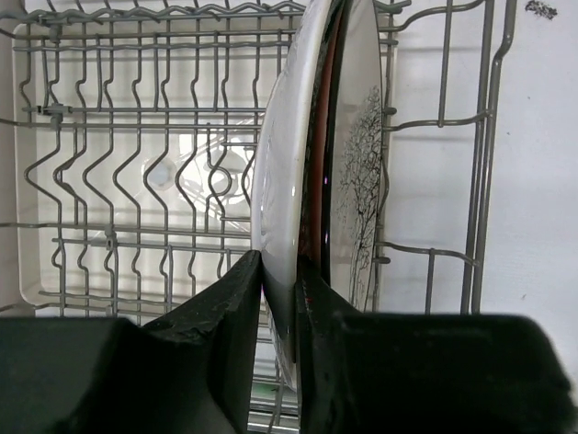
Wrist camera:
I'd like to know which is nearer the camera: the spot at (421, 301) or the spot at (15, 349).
the spot at (15, 349)
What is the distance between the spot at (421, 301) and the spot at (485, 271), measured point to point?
roughly 70 mm
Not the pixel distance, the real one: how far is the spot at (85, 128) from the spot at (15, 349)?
roughly 385 mm
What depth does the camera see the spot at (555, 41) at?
roughly 336 mm
